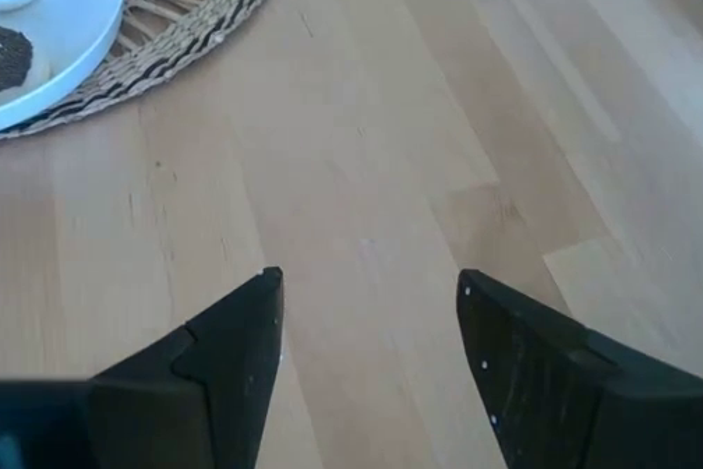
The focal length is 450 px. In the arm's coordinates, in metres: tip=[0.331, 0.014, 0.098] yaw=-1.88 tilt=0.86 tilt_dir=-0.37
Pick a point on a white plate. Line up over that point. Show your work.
White plate: pixel (71, 18)
Where the gripper would land: (338, 378)
Gap right in the picture ≈ -0.159 m
Gap up in the picture ≈ 0.194 m
Picture right, in the arm's axes = (cos(yaw), sin(yaw)) = (cos(-1.88), sin(-1.88)) = (-0.304, -0.953)
Picture up, in the arm's axes = (-sin(yaw), cos(yaw)) = (0.953, -0.304)
Move = gap right × picture right + gap up × picture up = -0.159 × (-0.304, -0.953) + 0.194 × (0.953, -0.304) = (0.233, 0.093) m
Goal = tip + move = (0.331, 0.014) + (0.233, 0.093) = (0.564, 0.107) m
Length of the move = √(0.233² + 0.093²) = 0.251 m
Already lined up (within 0.02 m)? 0.251 ≥ 0.02, so no
